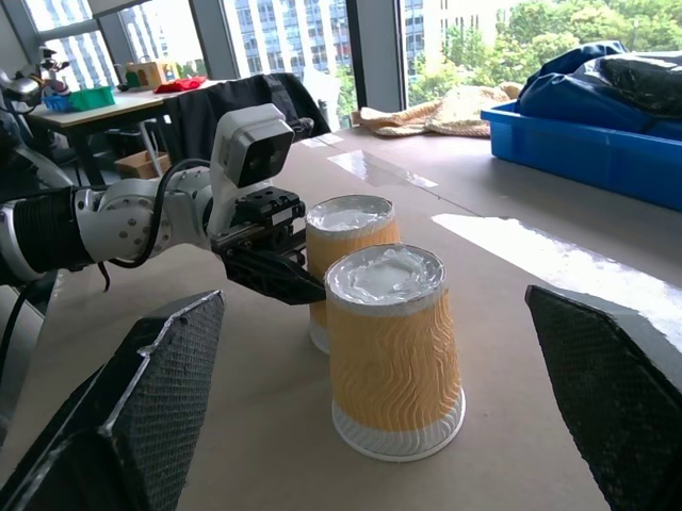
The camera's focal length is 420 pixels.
### Answer this for the image: the point at <206, 357> closer to the camera than the point at <379, 214>? (yes/no)
yes

### Which is more close to camera, the point at <473, 226> or the point at <326, 160>?
the point at <473, 226>

### nearer the camera? the point at <301, 369> or the point at <458, 160>
the point at <301, 369>

### camera to the point at <319, 377> distance pls
around 257 mm

